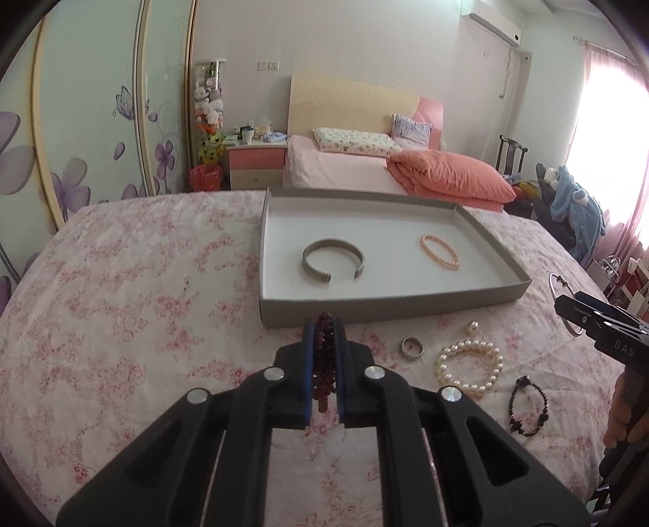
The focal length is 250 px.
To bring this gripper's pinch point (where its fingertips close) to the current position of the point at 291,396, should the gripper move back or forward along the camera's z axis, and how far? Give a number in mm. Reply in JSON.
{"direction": "back", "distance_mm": 63}

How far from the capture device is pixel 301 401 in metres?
0.065

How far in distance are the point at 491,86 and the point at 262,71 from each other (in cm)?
246.4

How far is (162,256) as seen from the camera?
250mm

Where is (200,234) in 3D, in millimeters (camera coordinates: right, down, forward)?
(-157, -39, 291)

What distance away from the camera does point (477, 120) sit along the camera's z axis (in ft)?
6.826

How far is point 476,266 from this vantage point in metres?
0.304

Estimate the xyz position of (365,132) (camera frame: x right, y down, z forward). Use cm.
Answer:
(36.2, -114.5, 192.7)

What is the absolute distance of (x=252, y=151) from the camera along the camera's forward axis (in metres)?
1.690

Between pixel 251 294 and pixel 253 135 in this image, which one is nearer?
pixel 251 294

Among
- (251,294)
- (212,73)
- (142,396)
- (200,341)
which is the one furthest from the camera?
(212,73)

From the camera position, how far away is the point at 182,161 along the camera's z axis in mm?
1694

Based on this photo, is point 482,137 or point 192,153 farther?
point 482,137

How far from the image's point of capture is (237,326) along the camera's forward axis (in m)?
0.197

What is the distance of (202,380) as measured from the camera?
0.506ft

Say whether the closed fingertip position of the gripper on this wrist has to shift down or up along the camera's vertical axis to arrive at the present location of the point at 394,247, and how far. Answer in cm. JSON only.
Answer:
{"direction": "up", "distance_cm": 5.6}

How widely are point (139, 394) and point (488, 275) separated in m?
0.410

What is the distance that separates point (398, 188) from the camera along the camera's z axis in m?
1.324

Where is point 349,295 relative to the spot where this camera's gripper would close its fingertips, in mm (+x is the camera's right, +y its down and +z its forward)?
(25, -5, 109)

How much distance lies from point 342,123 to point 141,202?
6.514 feet

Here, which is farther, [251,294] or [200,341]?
[251,294]

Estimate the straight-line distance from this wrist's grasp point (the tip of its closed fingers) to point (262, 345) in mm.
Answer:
80

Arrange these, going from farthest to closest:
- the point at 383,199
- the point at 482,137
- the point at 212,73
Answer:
the point at 482,137 → the point at 212,73 → the point at 383,199

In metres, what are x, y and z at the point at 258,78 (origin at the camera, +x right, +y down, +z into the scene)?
(-0.546, -1.544, 1.598)

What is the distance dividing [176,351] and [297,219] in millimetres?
229

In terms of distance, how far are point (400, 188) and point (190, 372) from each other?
4.544 ft
